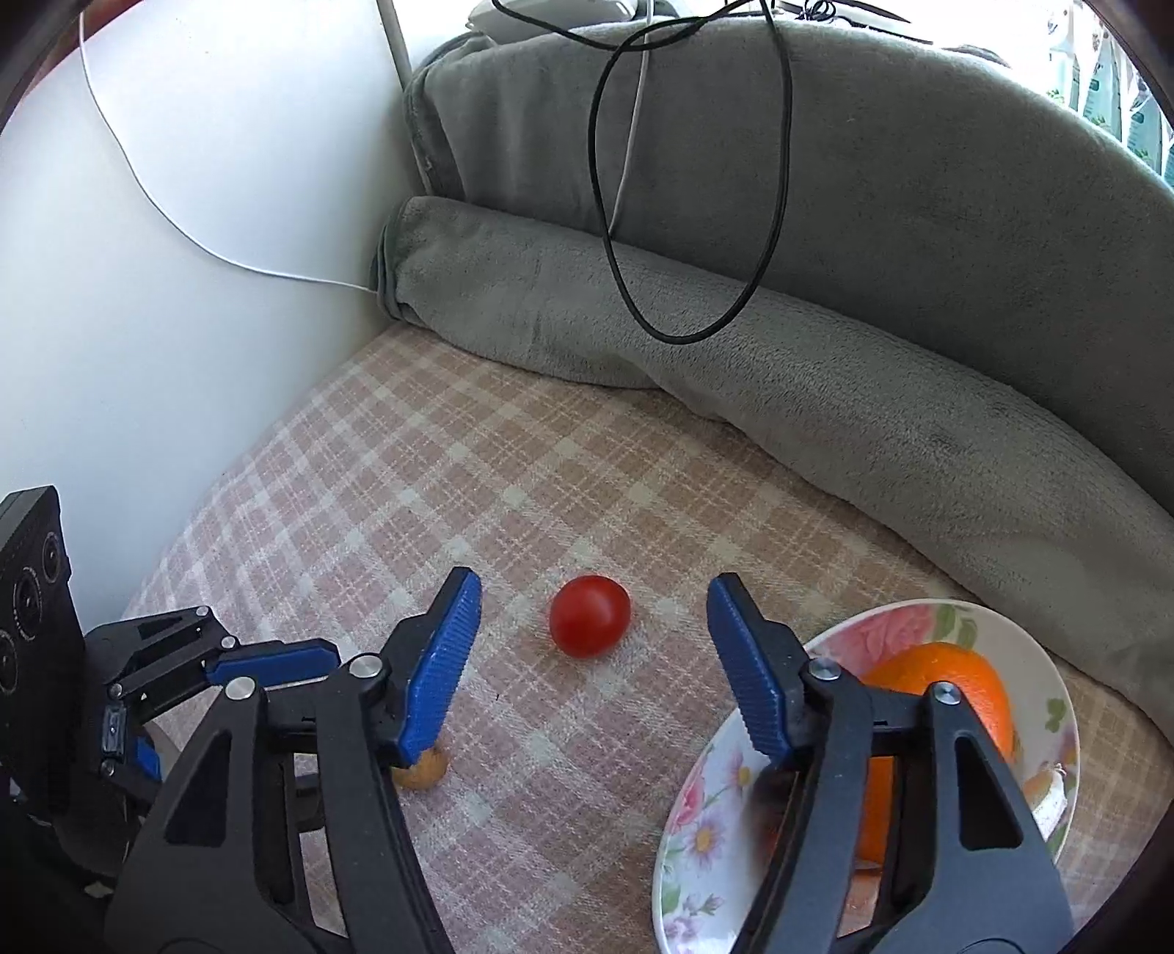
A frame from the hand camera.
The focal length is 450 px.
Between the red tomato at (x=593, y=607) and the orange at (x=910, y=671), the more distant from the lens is the red tomato.
